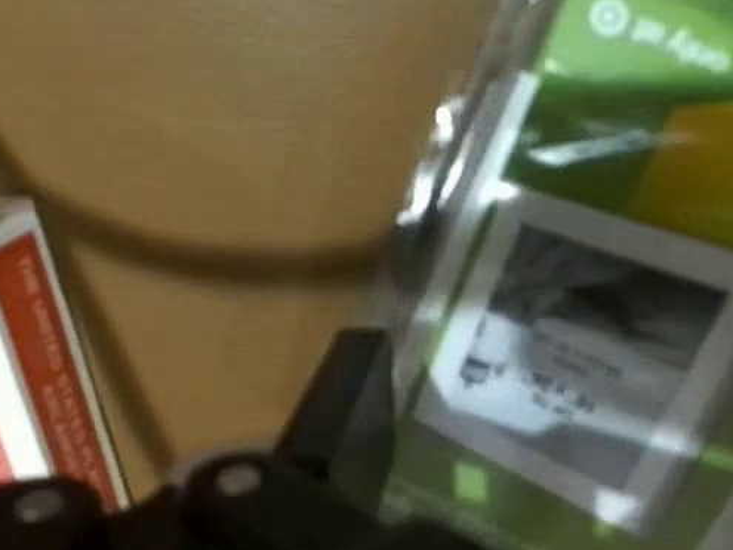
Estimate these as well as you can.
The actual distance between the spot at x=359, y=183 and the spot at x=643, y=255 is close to 48mm.
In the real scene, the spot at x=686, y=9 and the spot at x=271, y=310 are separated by 89mm, point to point.
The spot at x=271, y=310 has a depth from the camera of 190mm.
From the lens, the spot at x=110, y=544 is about 109mm away.
